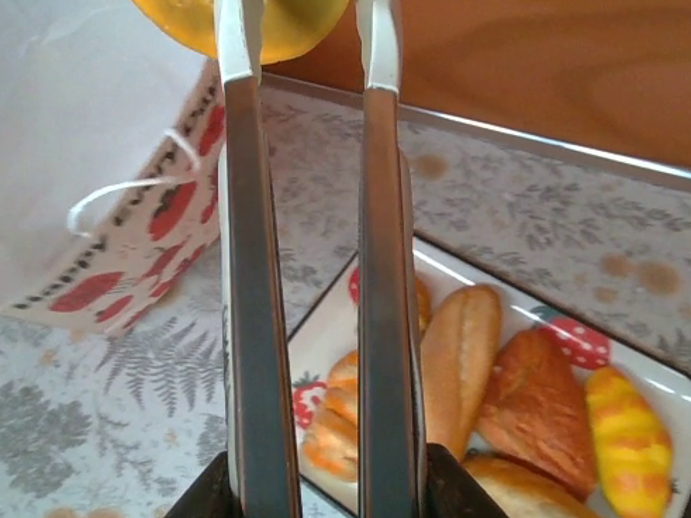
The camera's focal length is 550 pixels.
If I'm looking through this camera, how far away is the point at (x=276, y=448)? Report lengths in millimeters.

76mm

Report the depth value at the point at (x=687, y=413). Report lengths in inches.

18.4in

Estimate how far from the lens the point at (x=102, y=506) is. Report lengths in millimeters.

454mm

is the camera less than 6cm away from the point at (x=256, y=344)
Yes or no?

no

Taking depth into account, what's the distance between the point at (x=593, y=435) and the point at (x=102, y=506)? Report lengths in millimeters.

418mm

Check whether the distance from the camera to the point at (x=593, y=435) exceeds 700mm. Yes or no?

no

